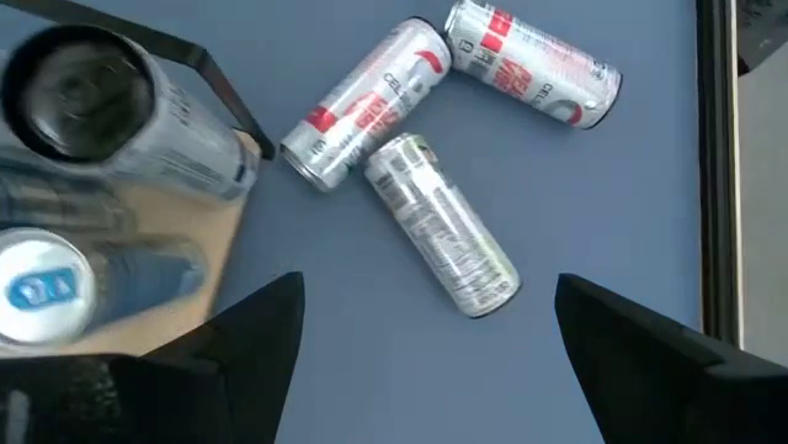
Quick check: fingertips to the can at 342,130, along the approach axis, how far? (in metres)
Answer: About 0.211 m along the axis.
Quick check: fingertips to the silver canned beverage at 510,54, along the approach axis, how far? (in metres)
Answer: About 0.255 m along the axis.
Where is the can at 342,130 left-right relative to the gripper fingers, and how far? (in metres)
Answer: For the can at 342,130: 0.054 m to the left.
Looking through the wrist camera, do I go up or down to face the silver canned beverage at 510,54 head-on?
Answer: Shift up, then it points at the silver canned beverage at 510,54.
Need the left-right offset of the silver canned beverage at 510,54 wrt the fingertips. (in metres)
Answer: Around 0.080 m to the right.
Vertical offset of the can at 342,130 w.r.t. gripper axis, tool frame. (in metres)
Answer: Offset is 0.015 m up.
